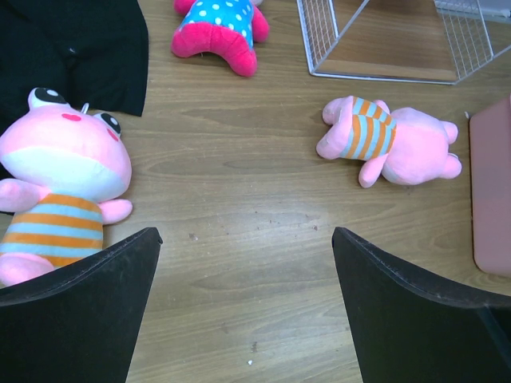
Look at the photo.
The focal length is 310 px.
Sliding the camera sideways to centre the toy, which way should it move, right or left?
right
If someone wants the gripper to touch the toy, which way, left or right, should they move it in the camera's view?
right
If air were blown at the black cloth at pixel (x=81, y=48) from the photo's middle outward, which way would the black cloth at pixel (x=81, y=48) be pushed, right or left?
left
